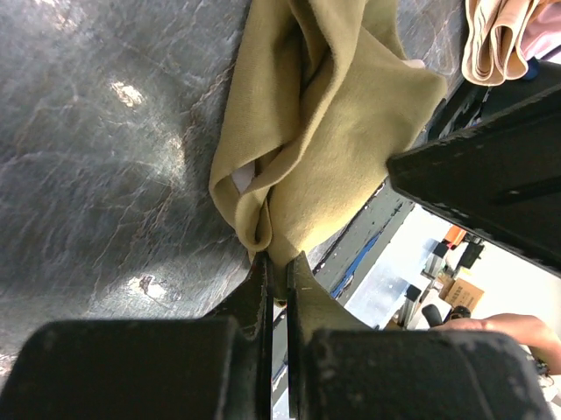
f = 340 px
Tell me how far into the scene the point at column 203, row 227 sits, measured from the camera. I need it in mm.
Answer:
122 mm.
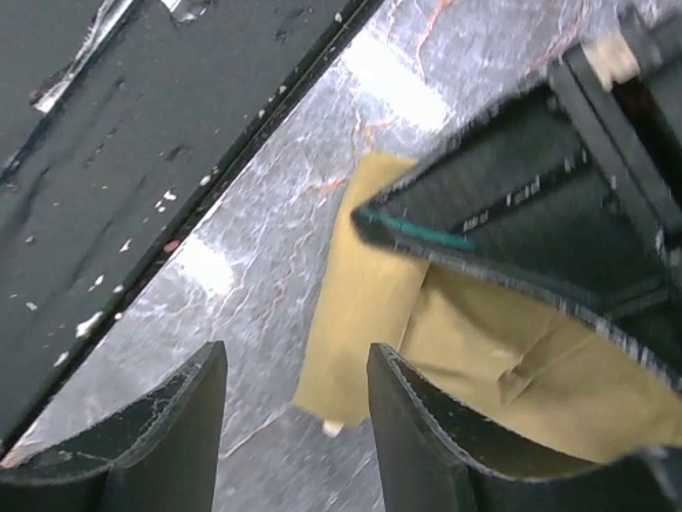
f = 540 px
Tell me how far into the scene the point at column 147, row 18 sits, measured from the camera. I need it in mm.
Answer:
194 mm.
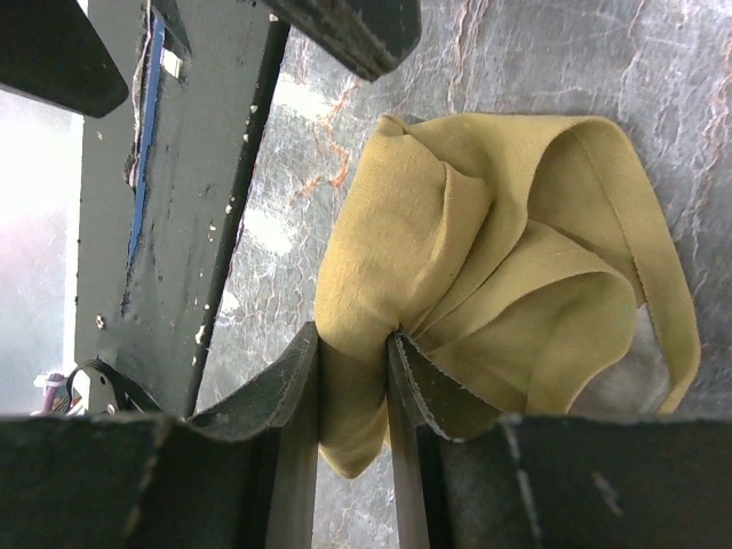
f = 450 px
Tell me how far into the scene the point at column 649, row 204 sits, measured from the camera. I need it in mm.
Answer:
106 mm.
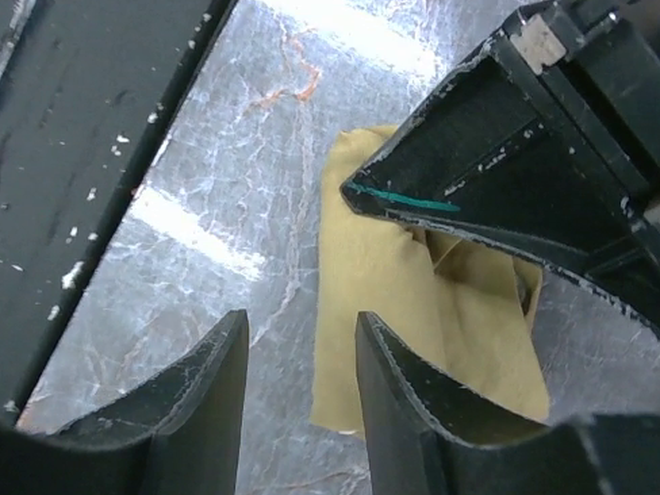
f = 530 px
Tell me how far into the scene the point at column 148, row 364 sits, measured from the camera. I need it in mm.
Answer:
217 mm.
